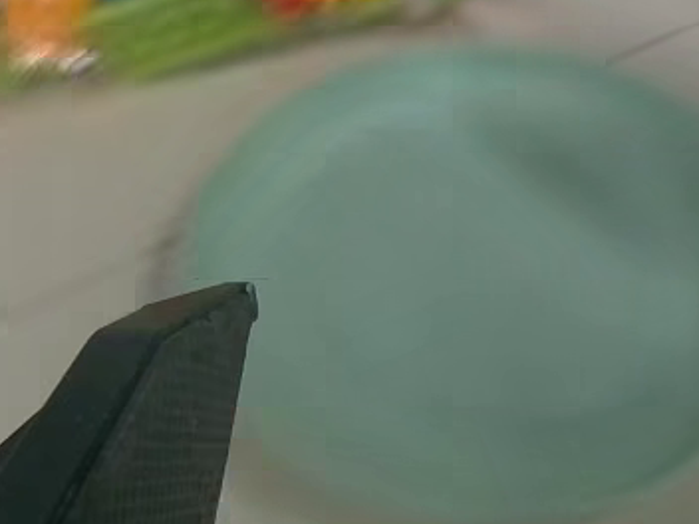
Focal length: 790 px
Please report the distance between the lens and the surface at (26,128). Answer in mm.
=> That's 319 millimeters.
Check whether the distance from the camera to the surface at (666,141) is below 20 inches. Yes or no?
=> Yes
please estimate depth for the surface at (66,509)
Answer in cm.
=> 6.1 centimeters from the camera.
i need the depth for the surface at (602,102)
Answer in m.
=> Approximately 0.293 meters.
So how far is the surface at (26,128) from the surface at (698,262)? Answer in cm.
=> About 25.5 centimeters, straight-line.
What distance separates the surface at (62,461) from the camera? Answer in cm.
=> 6.5 centimeters or so.
